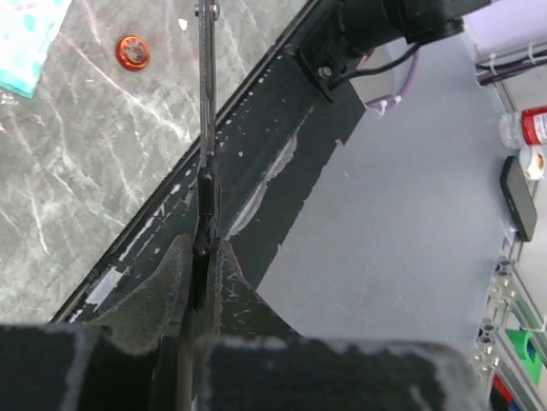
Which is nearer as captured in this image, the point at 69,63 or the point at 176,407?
the point at 176,407

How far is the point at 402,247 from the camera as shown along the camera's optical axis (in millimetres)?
570

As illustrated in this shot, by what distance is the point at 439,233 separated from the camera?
637 mm

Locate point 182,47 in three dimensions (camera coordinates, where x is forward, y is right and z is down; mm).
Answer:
(368, -76, -131)

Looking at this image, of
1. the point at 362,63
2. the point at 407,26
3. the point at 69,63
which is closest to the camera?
the point at 69,63

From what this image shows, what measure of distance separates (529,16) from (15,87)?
2.408 ft

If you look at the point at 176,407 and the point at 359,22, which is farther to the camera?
the point at 359,22

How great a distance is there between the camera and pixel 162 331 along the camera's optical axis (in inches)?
2.91

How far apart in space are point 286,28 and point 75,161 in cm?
26.6

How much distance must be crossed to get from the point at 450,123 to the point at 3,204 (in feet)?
2.01

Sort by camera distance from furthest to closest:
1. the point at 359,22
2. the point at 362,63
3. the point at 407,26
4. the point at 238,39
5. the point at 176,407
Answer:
the point at 362,63
the point at 359,22
the point at 407,26
the point at 238,39
the point at 176,407

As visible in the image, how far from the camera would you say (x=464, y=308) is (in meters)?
0.67

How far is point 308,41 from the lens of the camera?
466 mm

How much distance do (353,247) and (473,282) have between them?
29.2 cm

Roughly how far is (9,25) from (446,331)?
1.983 ft

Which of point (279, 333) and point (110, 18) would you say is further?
point (110, 18)

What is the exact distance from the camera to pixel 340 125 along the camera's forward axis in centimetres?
50.0

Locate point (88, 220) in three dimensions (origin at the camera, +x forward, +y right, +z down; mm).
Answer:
(304, -128, 11)

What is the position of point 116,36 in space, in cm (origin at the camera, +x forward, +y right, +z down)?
(32.7, -11.8, -12.7)

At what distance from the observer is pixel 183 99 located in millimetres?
365

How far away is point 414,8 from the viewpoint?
42.8cm

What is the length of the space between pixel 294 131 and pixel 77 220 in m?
0.23

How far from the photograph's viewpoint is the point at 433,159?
644 mm
